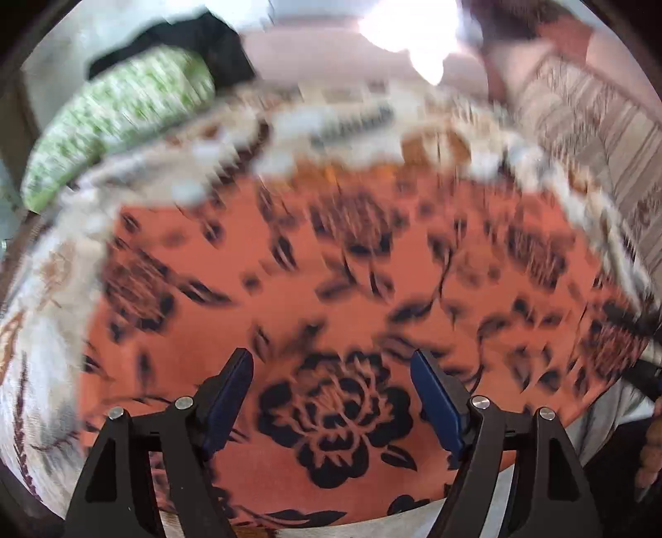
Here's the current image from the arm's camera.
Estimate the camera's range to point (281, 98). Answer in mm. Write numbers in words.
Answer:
four hundred six millimetres
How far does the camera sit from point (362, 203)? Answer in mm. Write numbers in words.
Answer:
one hundred ninety-seven millimetres
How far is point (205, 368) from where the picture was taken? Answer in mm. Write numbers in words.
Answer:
one hundred nineteen millimetres
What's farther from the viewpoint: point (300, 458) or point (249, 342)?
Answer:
point (249, 342)
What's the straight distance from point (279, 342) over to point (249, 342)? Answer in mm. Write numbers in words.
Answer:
seventeen millimetres
